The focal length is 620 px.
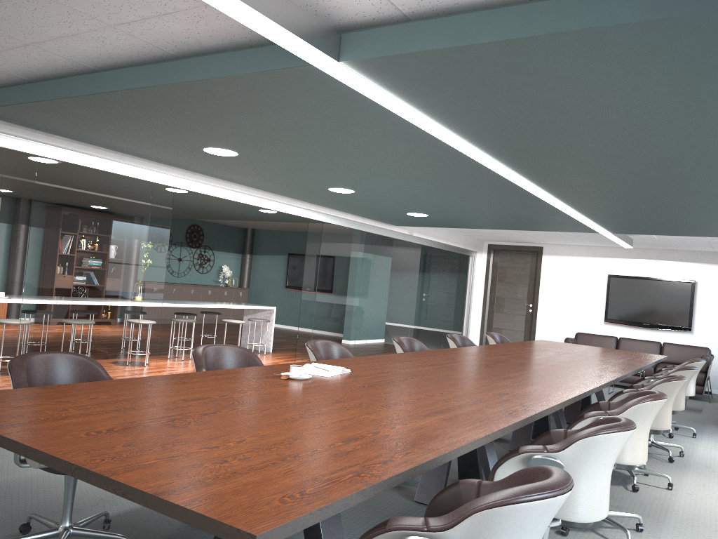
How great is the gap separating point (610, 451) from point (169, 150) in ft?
12.2

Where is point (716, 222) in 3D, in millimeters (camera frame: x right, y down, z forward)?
(3238, -428, 5625)

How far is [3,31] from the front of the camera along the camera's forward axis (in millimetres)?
2911

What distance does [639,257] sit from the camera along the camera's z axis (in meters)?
10.3

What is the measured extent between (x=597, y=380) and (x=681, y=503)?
2.98ft

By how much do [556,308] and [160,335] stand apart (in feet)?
22.4

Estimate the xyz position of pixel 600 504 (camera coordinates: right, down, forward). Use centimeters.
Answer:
(87, 85, 225)

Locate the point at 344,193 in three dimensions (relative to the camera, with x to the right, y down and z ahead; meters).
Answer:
(-0.14, -0.74, 6.04)

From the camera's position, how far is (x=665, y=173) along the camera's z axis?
152 inches

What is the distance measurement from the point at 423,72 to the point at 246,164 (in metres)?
2.74

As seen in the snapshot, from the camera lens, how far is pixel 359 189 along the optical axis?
5726 millimetres

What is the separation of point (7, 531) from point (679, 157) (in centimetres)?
376

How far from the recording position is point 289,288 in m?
14.1

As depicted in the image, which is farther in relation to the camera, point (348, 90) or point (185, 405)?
point (348, 90)

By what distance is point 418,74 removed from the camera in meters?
2.50

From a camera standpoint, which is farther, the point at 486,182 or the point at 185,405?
the point at 486,182

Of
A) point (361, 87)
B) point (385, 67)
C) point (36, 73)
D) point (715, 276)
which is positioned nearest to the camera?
point (385, 67)

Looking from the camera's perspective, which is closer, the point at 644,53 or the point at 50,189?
the point at 644,53

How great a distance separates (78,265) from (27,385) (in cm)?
267

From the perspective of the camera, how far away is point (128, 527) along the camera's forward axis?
9.07 feet

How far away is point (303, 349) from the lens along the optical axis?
291 inches

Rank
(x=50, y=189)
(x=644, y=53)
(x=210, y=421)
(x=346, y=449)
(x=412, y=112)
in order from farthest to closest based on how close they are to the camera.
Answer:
(x=50, y=189) → (x=412, y=112) → (x=644, y=53) → (x=210, y=421) → (x=346, y=449)

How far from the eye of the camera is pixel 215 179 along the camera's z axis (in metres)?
5.87
